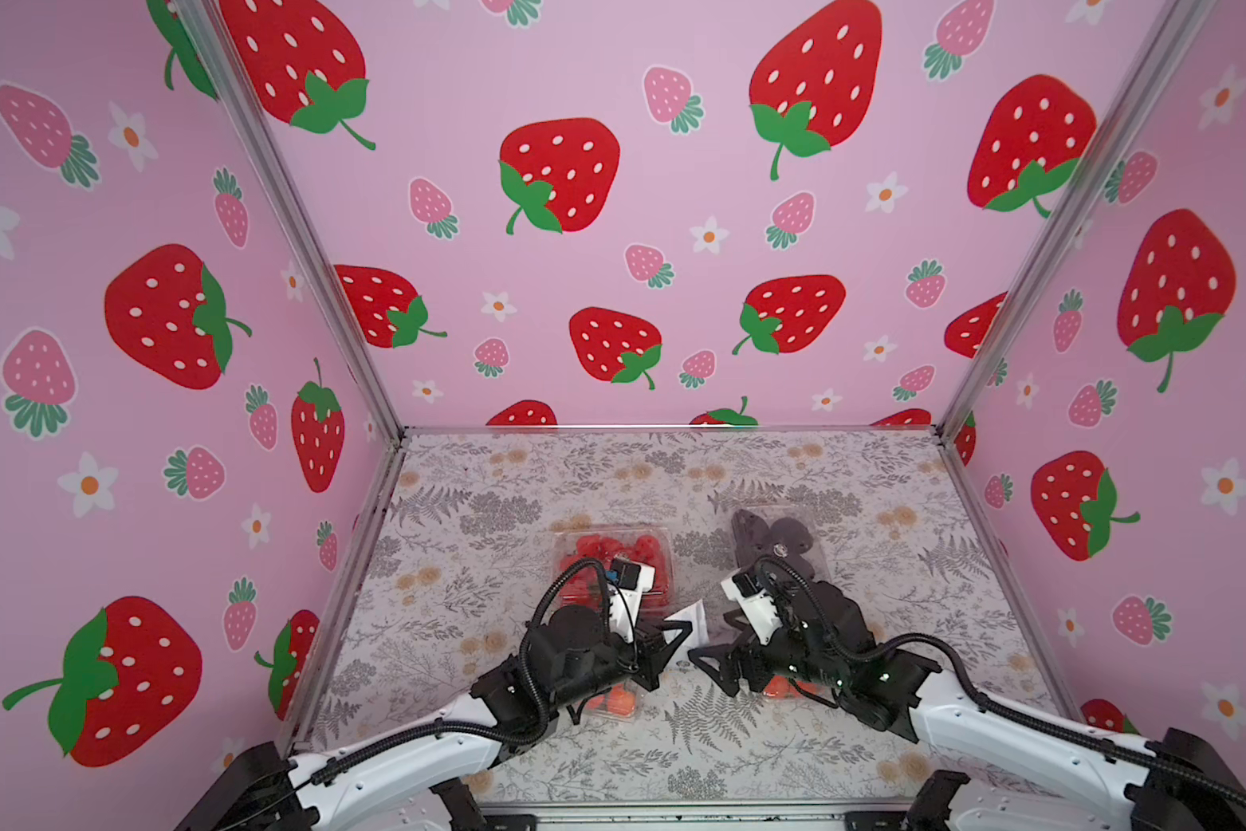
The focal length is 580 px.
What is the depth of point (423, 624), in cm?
95.9
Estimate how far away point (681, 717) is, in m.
0.86
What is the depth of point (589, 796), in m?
0.80
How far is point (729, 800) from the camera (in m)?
0.80
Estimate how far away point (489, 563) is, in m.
1.03
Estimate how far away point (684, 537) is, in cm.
107.2
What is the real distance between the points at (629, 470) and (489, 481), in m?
0.28
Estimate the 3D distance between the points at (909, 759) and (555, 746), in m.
0.51
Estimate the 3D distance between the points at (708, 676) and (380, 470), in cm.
85.1
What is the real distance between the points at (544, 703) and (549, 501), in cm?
56.6
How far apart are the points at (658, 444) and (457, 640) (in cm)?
55.0
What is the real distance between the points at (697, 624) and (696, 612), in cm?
1.6
